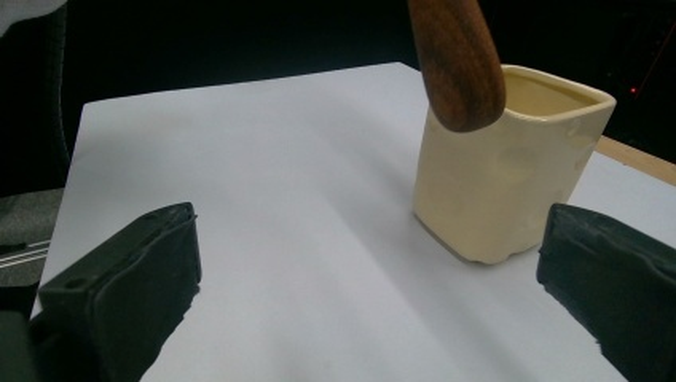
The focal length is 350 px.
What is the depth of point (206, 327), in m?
0.194
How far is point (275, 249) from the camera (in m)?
0.245
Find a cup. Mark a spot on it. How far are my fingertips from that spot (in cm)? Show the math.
Where the fingertips would meet: pixel (364, 217), depth ≈ 11.2 cm
Cup: pixel (501, 171), depth ≈ 18.7 cm
Ahead = object depth − fingertip depth = 18.7 − 11.2 = 7.5 cm
Right of the fingertips ≈ 8.0 cm
Down from the fingertips ≈ -2.0 cm
Distance = √(ahead² + right² + down²) = √(7.5² + 8.0² + (-2.0)²) = 11.1 cm
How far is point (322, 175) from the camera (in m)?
0.323
